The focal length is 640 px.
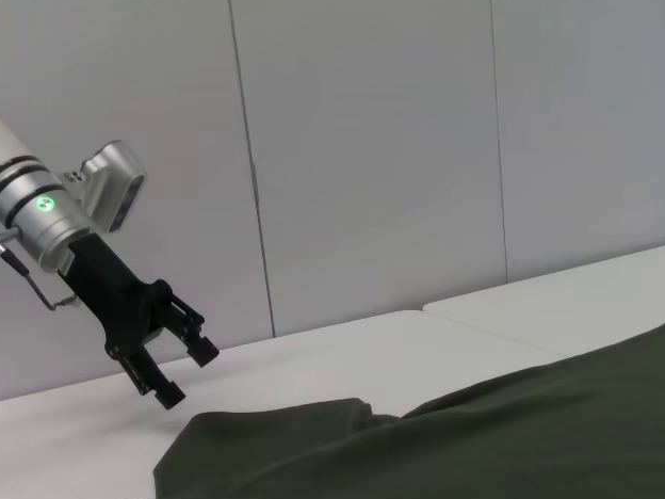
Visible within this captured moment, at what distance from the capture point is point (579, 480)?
16.03 inches

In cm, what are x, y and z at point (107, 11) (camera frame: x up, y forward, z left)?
(26.3, 72.5, 24.9)

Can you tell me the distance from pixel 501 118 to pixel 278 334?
1.498ft

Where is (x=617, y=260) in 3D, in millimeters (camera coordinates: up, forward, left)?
(-18, 1049, -462)

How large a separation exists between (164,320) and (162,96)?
0.312m

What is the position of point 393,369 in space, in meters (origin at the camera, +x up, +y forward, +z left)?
(-0.124, 0.665, -0.063)

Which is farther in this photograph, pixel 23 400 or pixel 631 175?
pixel 631 175

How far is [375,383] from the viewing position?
2.075ft

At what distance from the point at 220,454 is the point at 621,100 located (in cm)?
86.6

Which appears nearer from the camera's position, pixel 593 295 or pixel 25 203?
pixel 25 203

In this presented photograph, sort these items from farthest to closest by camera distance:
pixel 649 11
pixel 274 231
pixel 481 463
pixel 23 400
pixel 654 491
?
pixel 649 11
pixel 274 231
pixel 23 400
pixel 481 463
pixel 654 491

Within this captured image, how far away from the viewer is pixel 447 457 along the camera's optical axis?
0.446 metres

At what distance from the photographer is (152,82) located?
2.468 ft

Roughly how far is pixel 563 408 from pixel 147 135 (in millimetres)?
532

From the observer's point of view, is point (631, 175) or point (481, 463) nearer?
point (481, 463)

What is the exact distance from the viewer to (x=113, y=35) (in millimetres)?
730

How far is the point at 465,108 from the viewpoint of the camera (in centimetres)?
93.1

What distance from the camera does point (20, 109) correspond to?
2.306 feet

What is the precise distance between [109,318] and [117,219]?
12.7 centimetres

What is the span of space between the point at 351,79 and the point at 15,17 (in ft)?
1.291

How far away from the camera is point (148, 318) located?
1.823ft

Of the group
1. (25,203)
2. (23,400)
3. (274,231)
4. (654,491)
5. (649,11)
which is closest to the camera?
(654,491)

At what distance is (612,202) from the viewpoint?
1.064 metres
